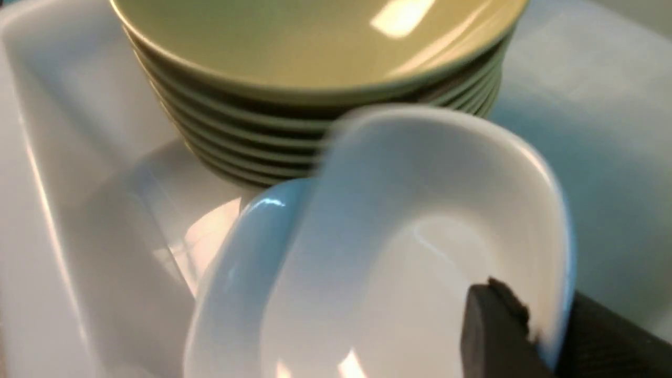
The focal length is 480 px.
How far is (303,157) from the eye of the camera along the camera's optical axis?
0.244 m

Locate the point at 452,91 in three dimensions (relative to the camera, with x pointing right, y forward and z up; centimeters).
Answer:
(5.4, 24.2, 5.4)

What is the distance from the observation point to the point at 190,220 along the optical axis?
39.1cm

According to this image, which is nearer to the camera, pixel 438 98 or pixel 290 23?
pixel 438 98

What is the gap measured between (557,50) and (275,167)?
13.80 inches

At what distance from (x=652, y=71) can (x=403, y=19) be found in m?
0.260

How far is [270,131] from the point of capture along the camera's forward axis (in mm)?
238

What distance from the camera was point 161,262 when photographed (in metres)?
0.363

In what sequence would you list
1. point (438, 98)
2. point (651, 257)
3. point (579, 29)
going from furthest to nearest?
point (579, 29), point (651, 257), point (438, 98)

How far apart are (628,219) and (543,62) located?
18.7cm

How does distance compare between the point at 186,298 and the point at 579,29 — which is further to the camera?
the point at 579,29

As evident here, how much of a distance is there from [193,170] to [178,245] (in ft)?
0.263

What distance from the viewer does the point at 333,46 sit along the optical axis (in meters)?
0.332

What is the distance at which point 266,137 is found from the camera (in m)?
0.236

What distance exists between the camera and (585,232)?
0.341m

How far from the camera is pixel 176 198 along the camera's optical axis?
40.8cm

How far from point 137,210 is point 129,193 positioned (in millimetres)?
21

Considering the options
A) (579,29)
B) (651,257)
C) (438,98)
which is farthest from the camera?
(579,29)

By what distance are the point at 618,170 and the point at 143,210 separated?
381 mm

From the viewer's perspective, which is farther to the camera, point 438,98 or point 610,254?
point 610,254

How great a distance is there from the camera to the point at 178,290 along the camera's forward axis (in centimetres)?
34.9

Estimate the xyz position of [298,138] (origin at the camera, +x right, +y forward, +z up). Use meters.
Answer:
(-0.023, 0.238, 0.030)

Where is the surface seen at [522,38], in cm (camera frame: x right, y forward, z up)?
(18.0, 48.8, 16.3)
